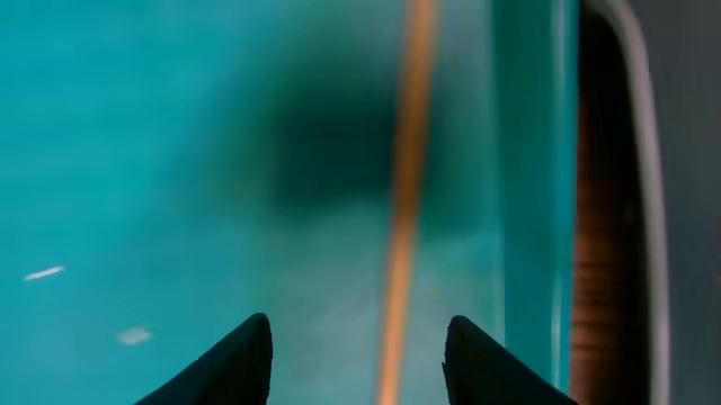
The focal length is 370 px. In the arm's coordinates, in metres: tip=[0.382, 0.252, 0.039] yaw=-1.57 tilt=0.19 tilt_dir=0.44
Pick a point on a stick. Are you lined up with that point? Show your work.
Stick: pixel (403, 203)
Going straight down, the gripper lands at: (366, 270)
Offset right in the image ≈ 0.012 m
Offset up in the image ≈ 0.026 m
Image right, in the arm's axes = (cos(yaw), sin(yaw)) = (cos(-1.57), sin(-1.57)) = (0.001, -1.000)
Image up, in the arm's axes = (-sin(yaw), cos(yaw)) = (1.000, 0.001)
Move = offset right × image right + offset up × image up = 0.012 × (0.001, -1.000) + 0.026 × (1.000, 0.001) = (0.026, -0.012) m
Target = tip + move = (0.382, 0.252) + (0.026, -0.012) = (0.408, 0.240) m
Distance to move = √(0.026² + (-0.012)²) = 0.029 m
Lined up (within 0.02 m)? 0.029 ≥ 0.02, so no
